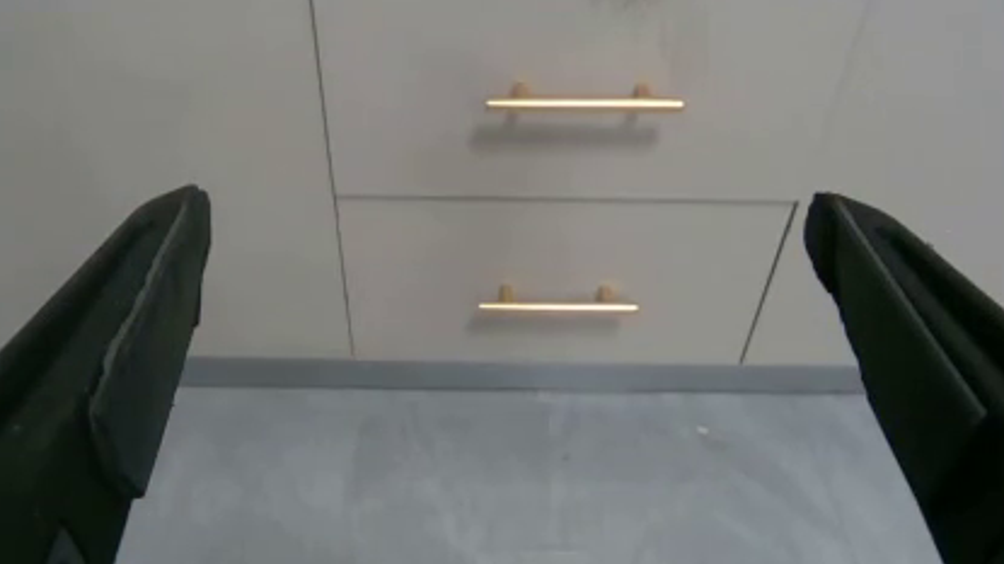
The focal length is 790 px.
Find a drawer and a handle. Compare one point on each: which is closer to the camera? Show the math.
Drawer: pixel (436, 250), depth ≈ 73.3 cm
Handle: pixel (639, 102), depth ≈ 61.5 cm
Comparison: 61.5 < 73.3
Answer: handle
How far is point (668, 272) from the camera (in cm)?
74.7
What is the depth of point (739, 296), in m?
0.766
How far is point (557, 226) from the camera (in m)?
0.711
